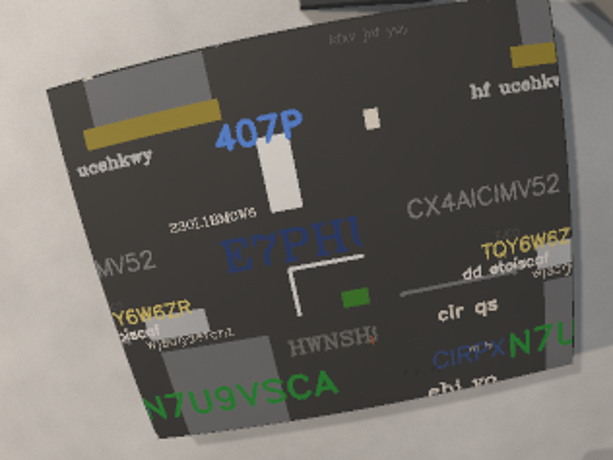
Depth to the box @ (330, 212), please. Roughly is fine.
0.19 m.
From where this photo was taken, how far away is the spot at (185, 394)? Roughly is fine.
0.21 m.
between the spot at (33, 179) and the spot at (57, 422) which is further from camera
The spot at (57, 422).
